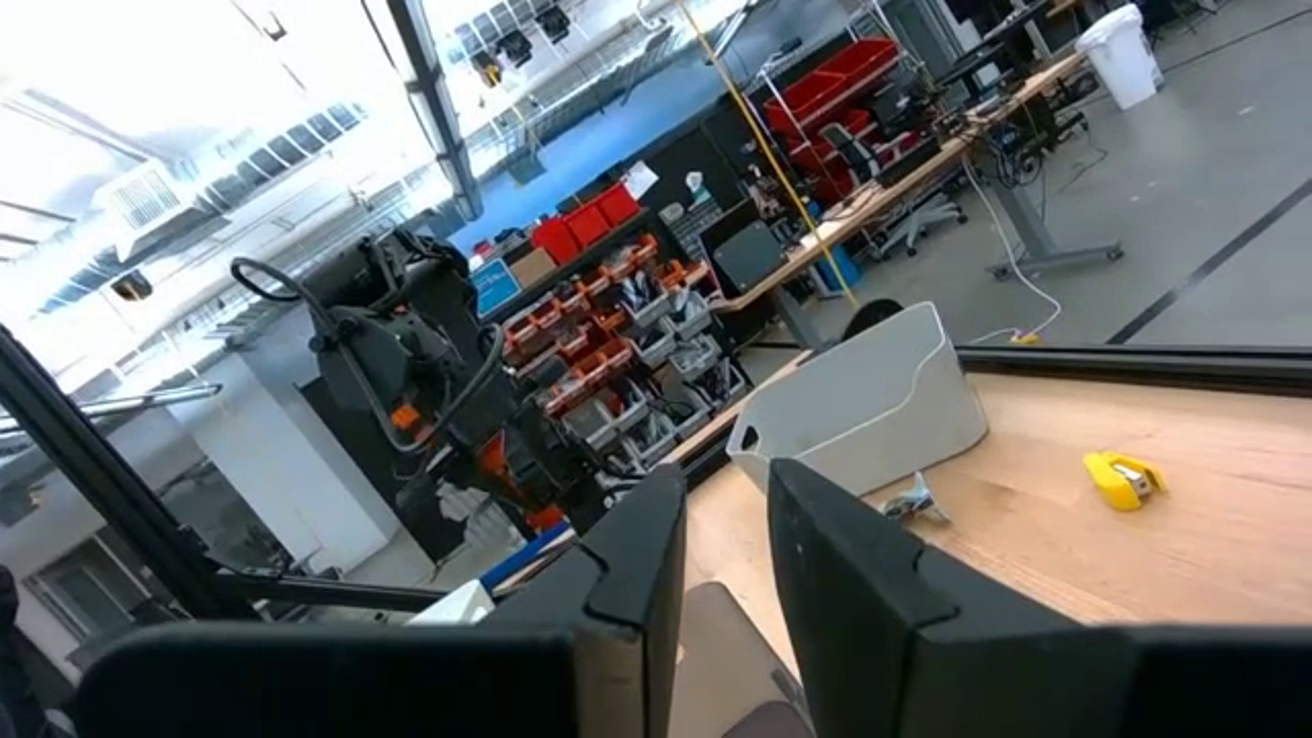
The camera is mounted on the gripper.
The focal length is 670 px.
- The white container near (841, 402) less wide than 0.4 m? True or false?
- true
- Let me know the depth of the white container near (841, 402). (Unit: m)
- 0.62 m
